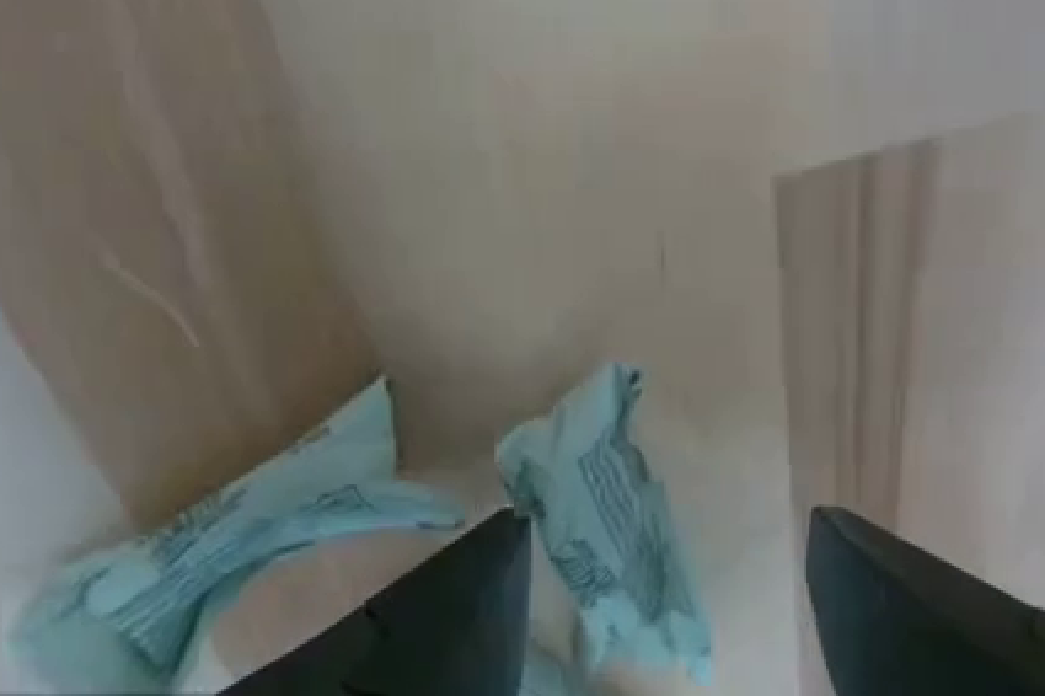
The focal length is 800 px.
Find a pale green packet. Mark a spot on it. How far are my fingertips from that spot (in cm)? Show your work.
Where the fingertips would meet: at (670, 537), depth ~ 10.9 cm
Pale green packet: at (114, 625), depth ~ 9.5 cm
Forward = object depth - fingertip depth = 9.5 - 10.9 = -1.4 cm
Right of the fingertips ~ -6.8 cm
Down from the fingertips ~ 0.8 cm
Distance = sqrt(forward**2 + right**2 + down**2) = sqrt((-1.4)**2 + (-6.8)**2 + 0.8**2) = 7.0 cm
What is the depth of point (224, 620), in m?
0.113
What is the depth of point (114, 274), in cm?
8.7
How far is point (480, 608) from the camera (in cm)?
7.7
